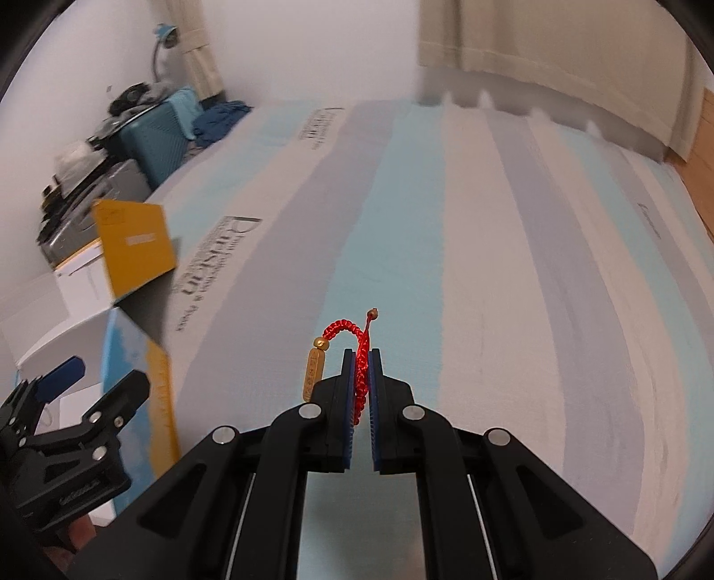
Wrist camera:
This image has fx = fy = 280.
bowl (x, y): Not in frame.
box position in the image: (134, 357)
striped bed cover (x, y): (491, 268)
